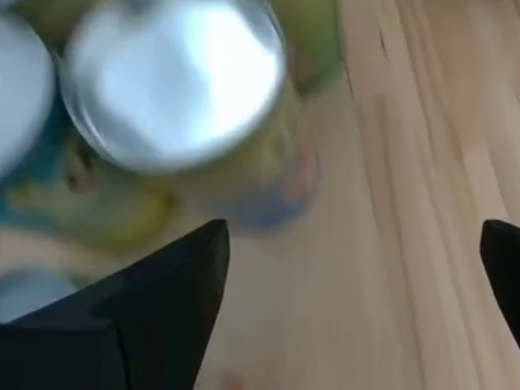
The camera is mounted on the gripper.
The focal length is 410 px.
Operator: hmm, the olive-labelled can at [14, 173]... left of my hand or right? Answer in a sentence.
Robot: Relative to the end effector, the olive-labelled can at [14, 173] falls on the left.
Operator: Project the fingertip-to-olive-labelled can at [14, 173] vector onto the approach axis: how long is it? (in cm) Answer in a sentence.
Robot: The remaining forward travel before the fingers are even with the olive-labelled can at [14, 173] is 1.7 centimetres.
Operator: In the gripper's own coordinates, how far up or down is the olive-labelled can at [14, 173] from its approach axis? (in cm) Answer in a sentence.
Robot: Measured in the wrist cam image, the olive-labelled can at [14, 173]'s vertical distance from the end effector's aim line is 1.0 centimetres up.
